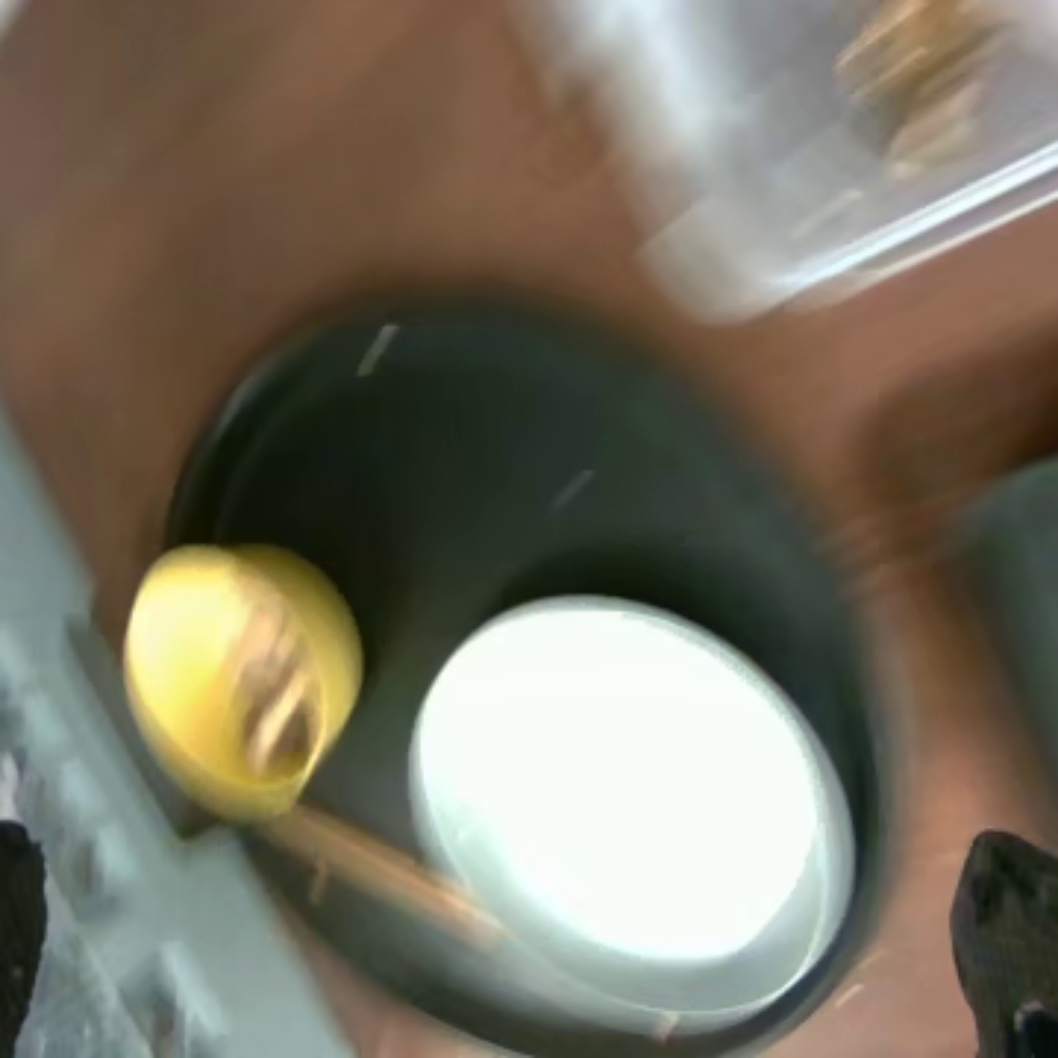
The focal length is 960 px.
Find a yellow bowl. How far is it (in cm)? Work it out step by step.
Location: (204, 583)
Edge pixels: (180, 780), (293, 553)
Size in the image = sqrt((293 - 180)**2 + (780 - 553)**2) = 254 px
Physical size ~ 13.1 cm
Distance = focal length * physical size / size in the image = 960 * 13.1 / 254 = 49.5 cm
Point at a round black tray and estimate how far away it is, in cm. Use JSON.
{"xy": [459, 451], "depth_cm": 40.2}
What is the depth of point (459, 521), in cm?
41.1
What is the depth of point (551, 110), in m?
0.352
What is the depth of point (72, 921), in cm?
48.1
